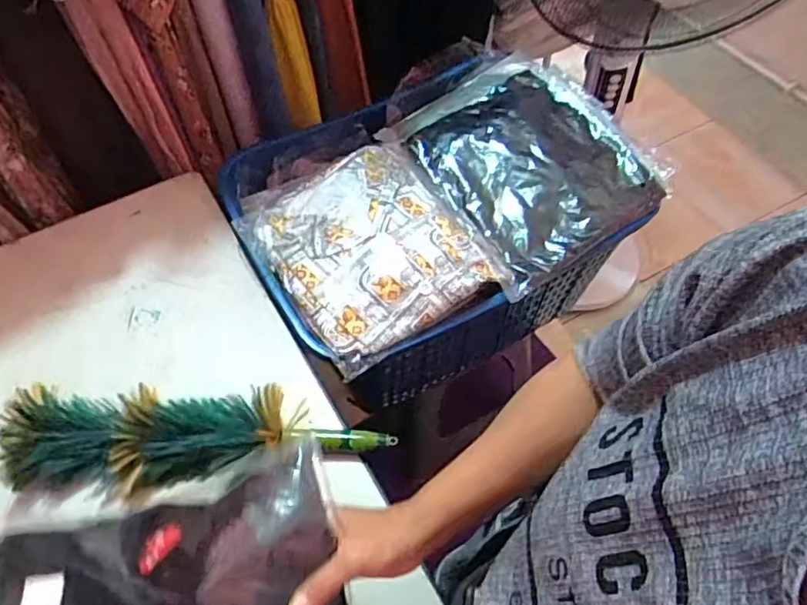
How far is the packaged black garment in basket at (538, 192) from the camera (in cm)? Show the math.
Endpoints: (450, 69), (595, 245)
Physical size ≈ 32.8 cm
Size in the image = √((595 - 450)² + (245 - 69)²) = 228 px
Focal length ≈ 600 px
Depth = focal length × physical size / size in the image = 600 × 32.8 / 228 = 86.3 cm
